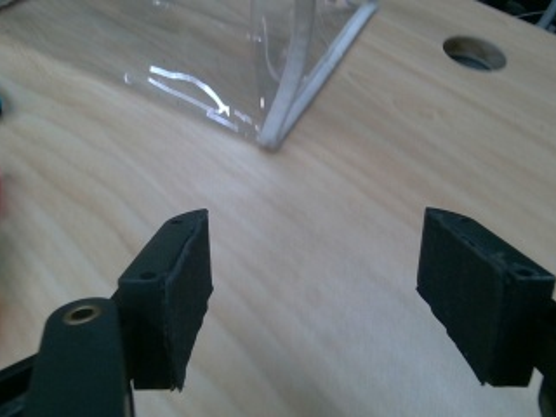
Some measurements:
**Question:** When you look at this photo, can you tell me which of the two, the surface at column 266, row 169 or the surface at column 473, row 277, is positioned farther away from the camera that took it?
Options: the surface at column 266, row 169 | the surface at column 473, row 277
**Answer:** the surface at column 266, row 169

**Question:** Hey, which is nearer the camera, the surface at column 266, row 358 or the surface at column 341, row 91?
Options: the surface at column 266, row 358 | the surface at column 341, row 91
**Answer:** the surface at column 266, row 358

**Question:** Quick one: the surface at column 523, row 172 or the surface at column 529, row 86, which is farther out from the camera?
Options: the surface at column 529, row 86 | the surface at column 523, row 172
**Answer:** the surface at column 529, row 86

